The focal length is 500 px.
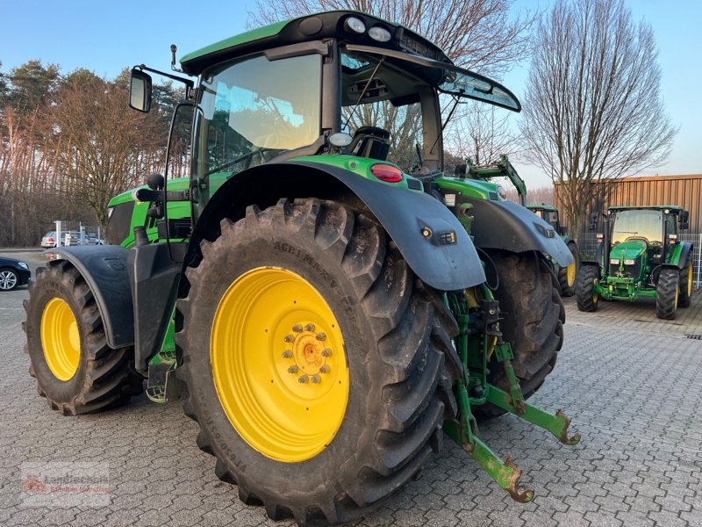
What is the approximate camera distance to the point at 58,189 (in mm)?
30250

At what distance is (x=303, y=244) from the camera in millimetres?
2205

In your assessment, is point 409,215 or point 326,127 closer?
point 409,215

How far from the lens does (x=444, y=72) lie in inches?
137

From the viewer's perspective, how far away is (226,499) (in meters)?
2.58

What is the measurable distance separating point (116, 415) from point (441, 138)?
3.25 m

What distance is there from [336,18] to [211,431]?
86.6 inches

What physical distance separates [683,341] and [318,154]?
748 centimetres

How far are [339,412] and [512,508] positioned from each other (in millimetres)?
1041

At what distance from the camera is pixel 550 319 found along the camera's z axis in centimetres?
332

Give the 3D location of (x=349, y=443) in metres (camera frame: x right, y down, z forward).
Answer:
(-0.01, 0.74, 2.06)

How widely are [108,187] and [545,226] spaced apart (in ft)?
77.1

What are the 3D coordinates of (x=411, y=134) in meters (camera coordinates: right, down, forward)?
(0.49, -1.03, 4.04)

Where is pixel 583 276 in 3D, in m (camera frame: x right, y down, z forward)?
(5.00, 0.27, 10.81)

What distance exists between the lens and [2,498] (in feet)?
8.35

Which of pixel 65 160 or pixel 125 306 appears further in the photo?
pixel 65 160

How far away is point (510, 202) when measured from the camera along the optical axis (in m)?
3.52

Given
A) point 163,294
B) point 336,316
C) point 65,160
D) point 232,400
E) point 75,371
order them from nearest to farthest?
1. point 336,316
2. point 232,400
3. point 163,294
4. point 75,371
5. point 65,160

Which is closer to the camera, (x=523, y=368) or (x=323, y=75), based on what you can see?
(x=323, y=75)

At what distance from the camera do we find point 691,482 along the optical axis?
2.87m

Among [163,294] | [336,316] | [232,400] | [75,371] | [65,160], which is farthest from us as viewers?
[65,160]

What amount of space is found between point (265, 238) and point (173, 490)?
1.46 meters

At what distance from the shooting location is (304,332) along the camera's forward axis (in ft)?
8.32
